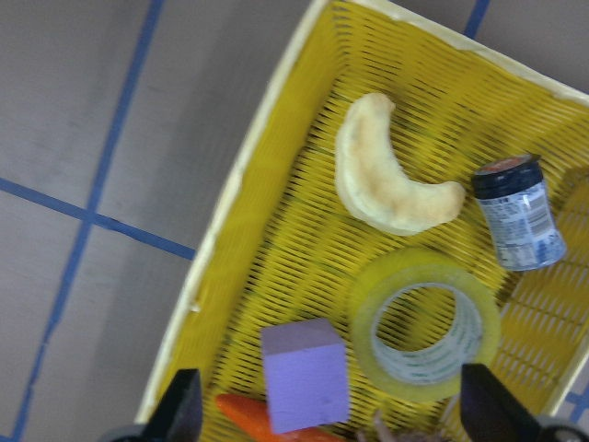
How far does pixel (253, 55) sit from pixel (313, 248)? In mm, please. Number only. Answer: 161
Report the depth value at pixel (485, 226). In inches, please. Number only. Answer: 13.9
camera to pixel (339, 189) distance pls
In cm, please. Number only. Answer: 31.3
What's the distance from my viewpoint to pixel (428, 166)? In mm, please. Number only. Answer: 342
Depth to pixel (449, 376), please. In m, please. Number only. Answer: 0.323
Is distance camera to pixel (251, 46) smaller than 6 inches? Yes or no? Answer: No.
